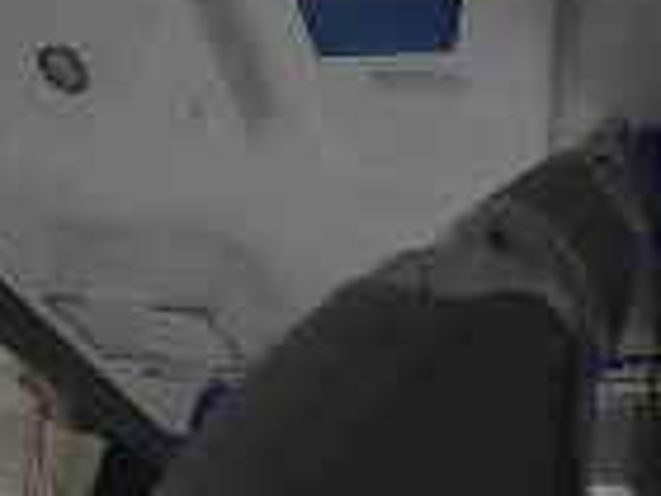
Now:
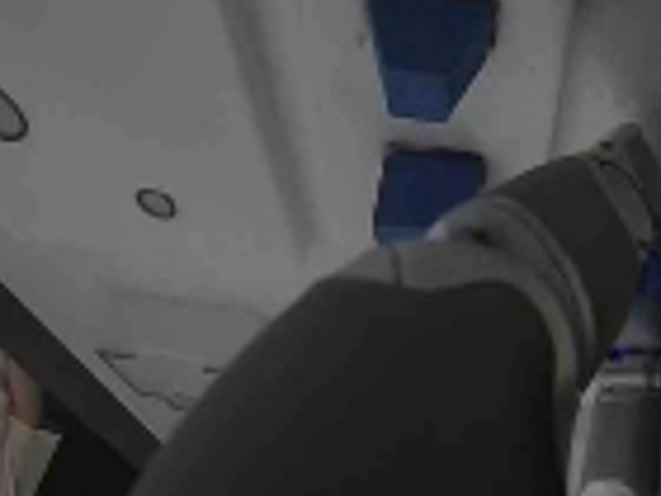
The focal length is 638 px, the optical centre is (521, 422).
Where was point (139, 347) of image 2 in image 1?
[89, 288]
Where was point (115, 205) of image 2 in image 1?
[23, 83]
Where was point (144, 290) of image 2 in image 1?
[93, 220]
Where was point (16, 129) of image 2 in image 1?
out of view
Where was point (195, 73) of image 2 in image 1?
out of view
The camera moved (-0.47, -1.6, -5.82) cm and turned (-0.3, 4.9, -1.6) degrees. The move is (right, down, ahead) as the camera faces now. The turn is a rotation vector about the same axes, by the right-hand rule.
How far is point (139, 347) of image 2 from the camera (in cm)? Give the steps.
In image 1: (89, 288)
Lens distortion: too large to triangulate
Depth by eye ≈ 21.8 cm
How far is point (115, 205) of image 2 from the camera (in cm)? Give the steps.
In image 1: (23, 83)
Lens distortion: too large to triangulate
Depth by eye ≈ 16.0 cm
